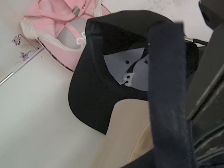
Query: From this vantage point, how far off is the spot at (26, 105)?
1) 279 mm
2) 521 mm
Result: 2) 521 mm
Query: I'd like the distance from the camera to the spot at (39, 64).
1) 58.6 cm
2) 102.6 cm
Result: 1) 58.6 cm
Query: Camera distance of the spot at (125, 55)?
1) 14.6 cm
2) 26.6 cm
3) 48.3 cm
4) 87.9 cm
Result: 3) 48.3 cm
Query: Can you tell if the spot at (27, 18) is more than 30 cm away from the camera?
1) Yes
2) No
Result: 1) Yes
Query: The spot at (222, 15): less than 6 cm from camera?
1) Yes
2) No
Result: 2) No
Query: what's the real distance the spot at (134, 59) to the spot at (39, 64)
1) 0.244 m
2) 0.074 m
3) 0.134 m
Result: 1) 0.244 m
